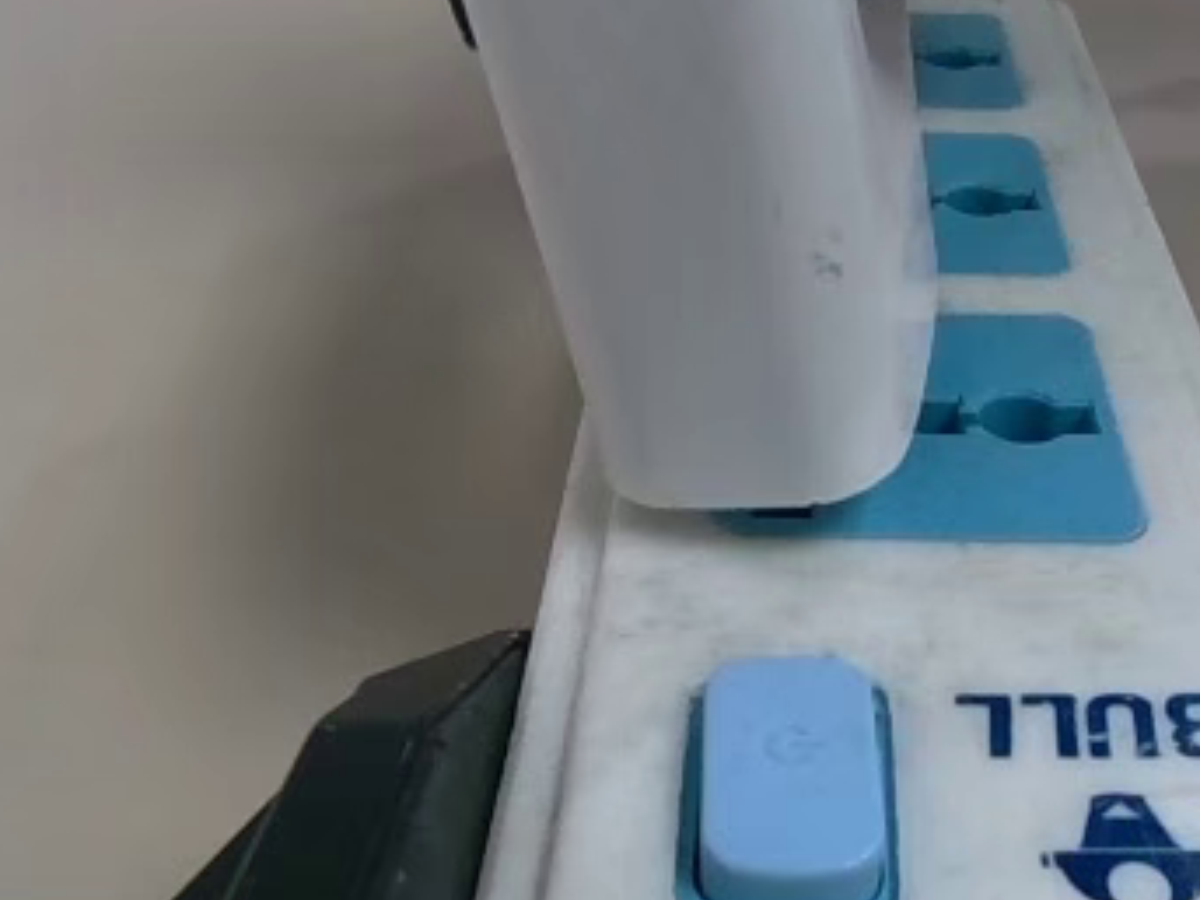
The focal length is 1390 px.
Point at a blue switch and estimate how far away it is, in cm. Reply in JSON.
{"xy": [792, 793], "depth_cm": 8.2}
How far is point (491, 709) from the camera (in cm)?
9.1
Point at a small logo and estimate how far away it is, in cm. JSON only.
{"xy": [1124, 835], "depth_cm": 8.4}
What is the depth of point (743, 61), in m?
0.076
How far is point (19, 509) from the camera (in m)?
0.154
